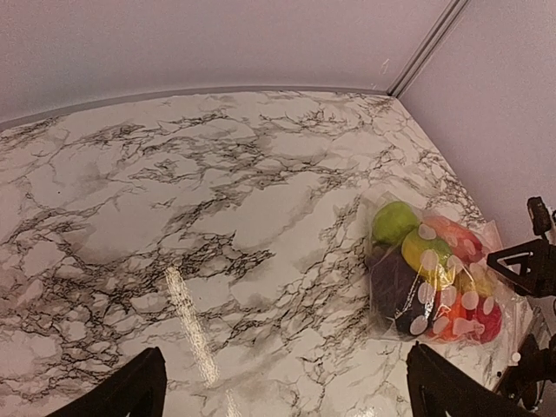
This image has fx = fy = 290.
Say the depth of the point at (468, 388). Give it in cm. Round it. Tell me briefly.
The camera is 6 cm from the point at (468, 388).
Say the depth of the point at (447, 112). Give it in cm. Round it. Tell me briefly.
The camera is 67 cm from the point at (447, 112).
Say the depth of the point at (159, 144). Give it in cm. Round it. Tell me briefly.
The camera is 40 cm from the point at (159, 144).
